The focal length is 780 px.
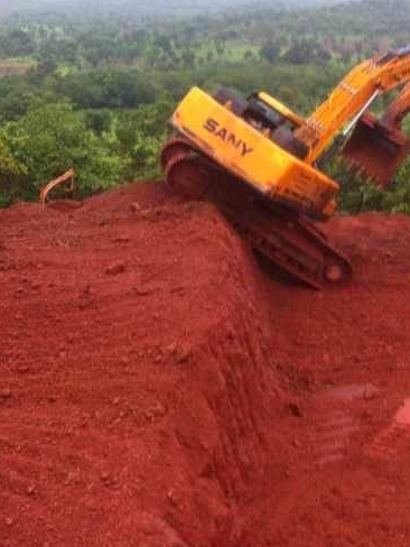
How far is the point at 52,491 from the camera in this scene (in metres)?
5.59

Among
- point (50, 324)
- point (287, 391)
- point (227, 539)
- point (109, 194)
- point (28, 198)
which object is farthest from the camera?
point (28, 198)

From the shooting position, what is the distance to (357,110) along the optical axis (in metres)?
10.6

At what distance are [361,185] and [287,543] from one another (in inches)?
456

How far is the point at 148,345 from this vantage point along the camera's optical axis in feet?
23.7

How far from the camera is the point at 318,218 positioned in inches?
412

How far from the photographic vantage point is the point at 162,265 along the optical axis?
28.8 ft

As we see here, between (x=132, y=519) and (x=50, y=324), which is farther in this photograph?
(x=50, y=324)

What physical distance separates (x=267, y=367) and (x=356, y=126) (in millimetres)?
4145

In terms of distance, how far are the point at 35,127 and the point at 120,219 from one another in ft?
20.8

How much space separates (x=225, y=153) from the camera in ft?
32.1

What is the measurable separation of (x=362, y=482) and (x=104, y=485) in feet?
10.8

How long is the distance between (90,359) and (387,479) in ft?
10.9

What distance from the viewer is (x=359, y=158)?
11.3 meters

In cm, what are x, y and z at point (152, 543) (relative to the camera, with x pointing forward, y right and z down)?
(528, -35, 183)

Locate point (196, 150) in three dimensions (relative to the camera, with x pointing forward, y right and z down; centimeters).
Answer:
(1043, -11, -165)

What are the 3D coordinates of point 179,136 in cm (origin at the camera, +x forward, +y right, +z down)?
(1053, -34, -186)

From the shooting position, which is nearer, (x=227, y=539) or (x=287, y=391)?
(x=227, y=539)

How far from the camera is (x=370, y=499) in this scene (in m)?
7.69

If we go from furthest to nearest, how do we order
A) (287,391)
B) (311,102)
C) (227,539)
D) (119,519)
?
(311,102), (287,391), (227,539), (119,519)

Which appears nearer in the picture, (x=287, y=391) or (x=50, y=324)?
(x=50, y=324)

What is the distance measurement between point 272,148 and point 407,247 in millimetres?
3762

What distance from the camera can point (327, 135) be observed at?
34.3 ft
